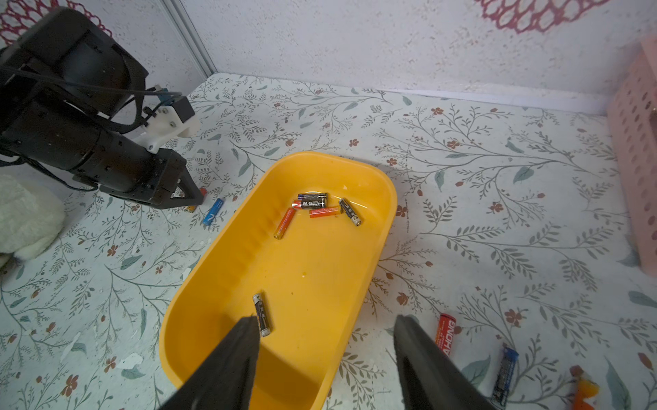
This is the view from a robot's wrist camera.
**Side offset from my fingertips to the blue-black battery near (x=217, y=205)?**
Left: 17.2 centimeters

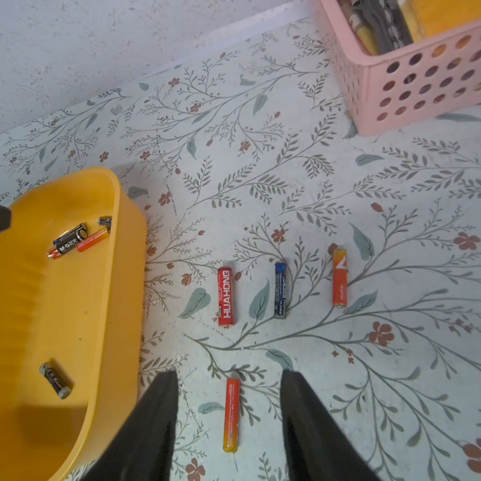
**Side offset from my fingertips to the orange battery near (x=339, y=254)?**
Right: 8.8 centimeters

